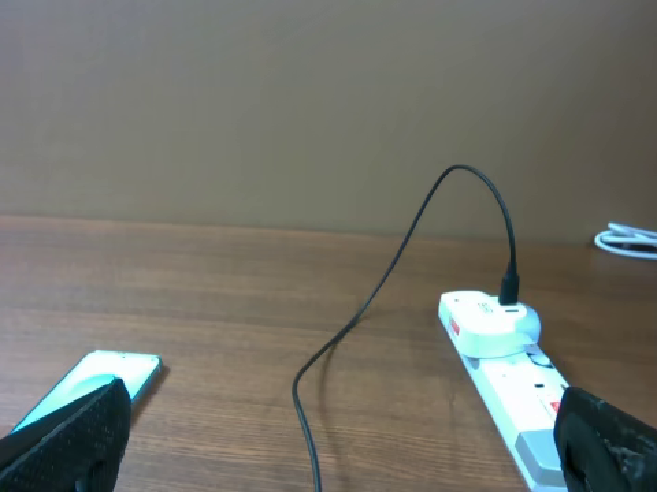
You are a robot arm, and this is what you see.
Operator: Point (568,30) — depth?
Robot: roughly 0.51 m
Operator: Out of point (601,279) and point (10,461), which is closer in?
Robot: point (10,461)
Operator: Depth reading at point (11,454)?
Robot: roughly 0.06 m
